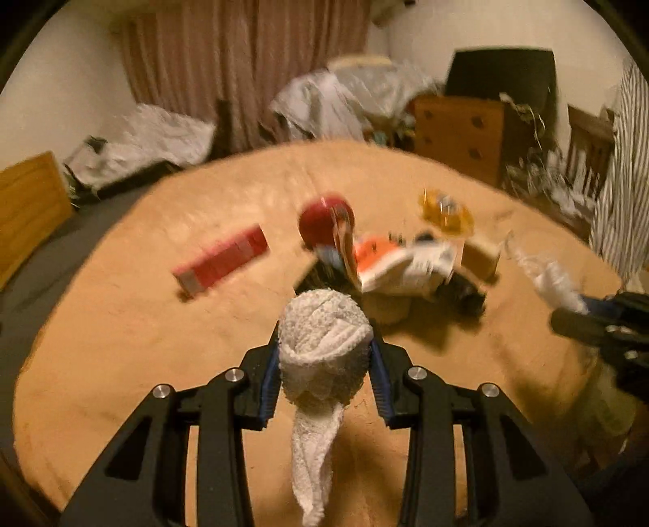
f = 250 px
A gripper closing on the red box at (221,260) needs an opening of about 1.8 inches.
